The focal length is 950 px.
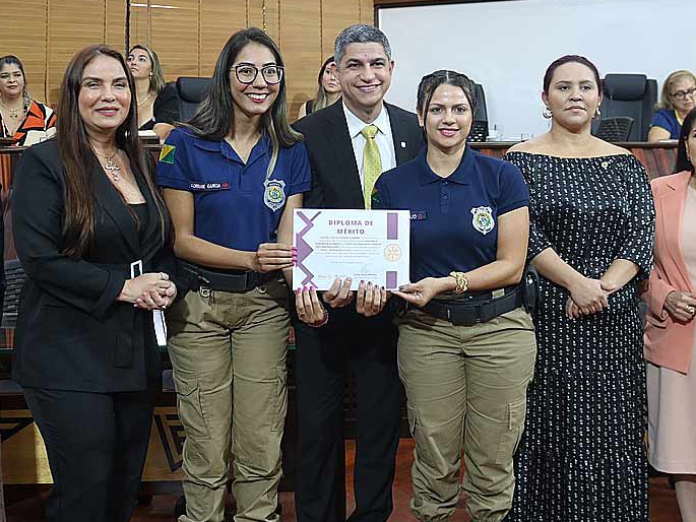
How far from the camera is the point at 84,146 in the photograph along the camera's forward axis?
240 cm

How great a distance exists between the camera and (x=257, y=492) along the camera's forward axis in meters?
2.62

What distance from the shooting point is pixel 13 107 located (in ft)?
20.3

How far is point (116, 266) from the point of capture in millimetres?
2419

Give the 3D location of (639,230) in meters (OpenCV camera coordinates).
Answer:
(0.82, -0.09, 2.66)

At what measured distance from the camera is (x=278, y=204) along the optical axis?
8.46 ft

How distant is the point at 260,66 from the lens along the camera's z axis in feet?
8.27

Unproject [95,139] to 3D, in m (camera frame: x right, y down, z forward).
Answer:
(-0.65, -0.31, 2.48)

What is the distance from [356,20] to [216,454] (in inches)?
263

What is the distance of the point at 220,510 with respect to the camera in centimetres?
262

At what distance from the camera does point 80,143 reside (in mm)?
2400

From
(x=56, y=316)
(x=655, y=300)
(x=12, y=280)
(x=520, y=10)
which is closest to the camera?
(x=56, y=316)

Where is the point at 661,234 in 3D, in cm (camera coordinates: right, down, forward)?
(94, -8, 282)

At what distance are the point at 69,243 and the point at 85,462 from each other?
1.78 feet

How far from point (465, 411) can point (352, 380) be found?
2.70ft

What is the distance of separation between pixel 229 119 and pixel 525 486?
4.41ft

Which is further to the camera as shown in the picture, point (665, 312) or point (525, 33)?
point (525, 33)

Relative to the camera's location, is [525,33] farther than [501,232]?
Yes

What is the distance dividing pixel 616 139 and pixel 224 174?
3.97 meters

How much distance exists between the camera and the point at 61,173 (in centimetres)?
237

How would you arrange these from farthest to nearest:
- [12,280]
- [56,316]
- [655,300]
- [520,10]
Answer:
[520,10]
[12,280]
[655,300]
[56,316]

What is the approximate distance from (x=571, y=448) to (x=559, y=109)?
3.17 feet
